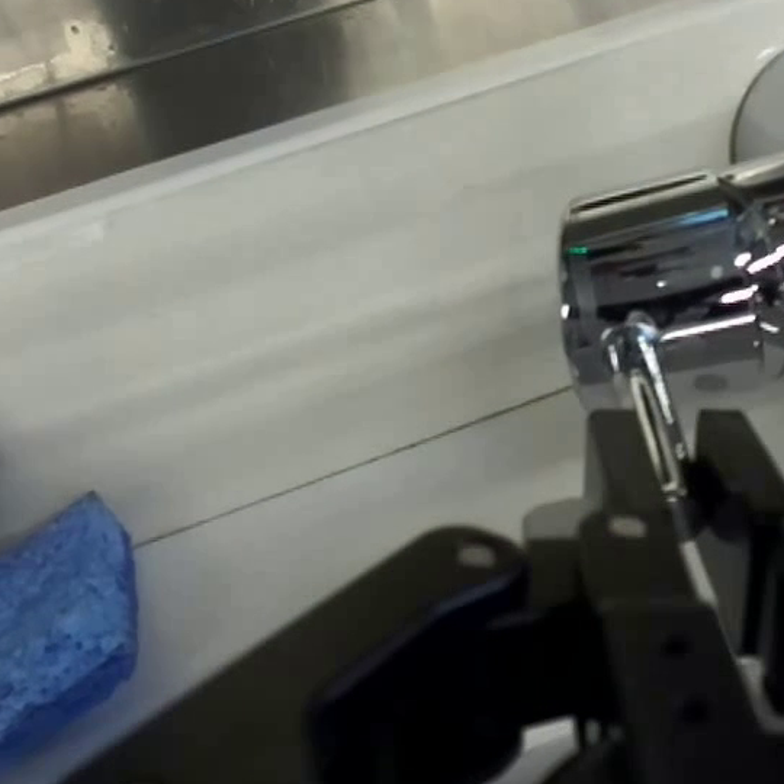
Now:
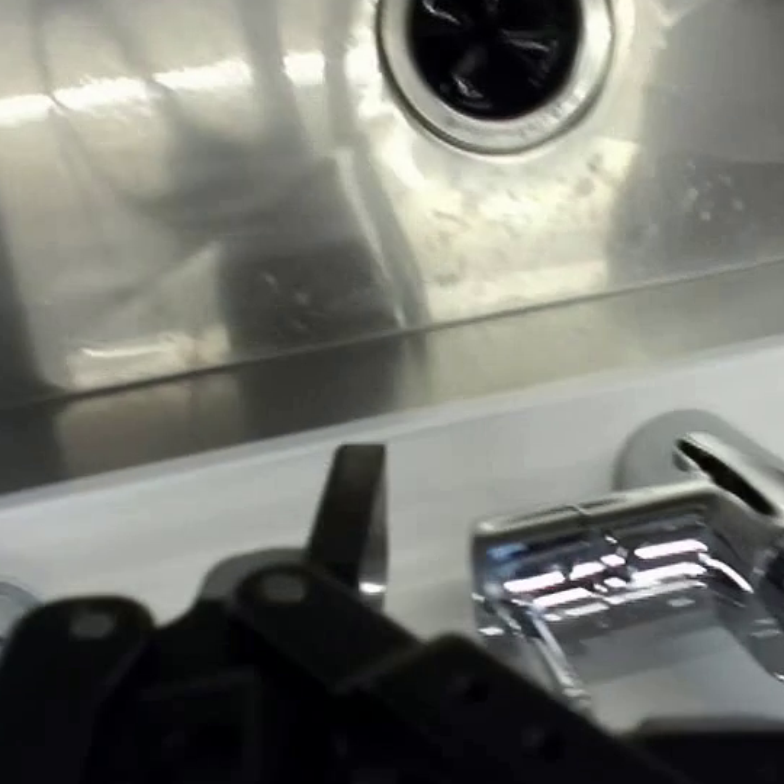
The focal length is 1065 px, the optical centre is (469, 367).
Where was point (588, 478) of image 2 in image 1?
[696, 141]
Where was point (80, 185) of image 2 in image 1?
out of view
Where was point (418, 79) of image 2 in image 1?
out of view
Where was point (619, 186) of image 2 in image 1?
out of view
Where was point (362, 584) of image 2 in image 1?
on the gripper
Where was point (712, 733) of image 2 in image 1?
on the gripper
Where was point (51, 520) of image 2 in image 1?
out of view
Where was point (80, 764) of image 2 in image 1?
on the gripper
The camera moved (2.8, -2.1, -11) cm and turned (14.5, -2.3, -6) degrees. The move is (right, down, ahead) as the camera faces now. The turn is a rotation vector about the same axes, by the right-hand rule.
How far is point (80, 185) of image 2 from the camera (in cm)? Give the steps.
In image 1: out of view, so can't triangulate
Depth ≈ 49.8 cm
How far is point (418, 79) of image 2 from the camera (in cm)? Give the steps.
In image 1: out of view, so can't triangulate
Depth ≈ 52.4 cm
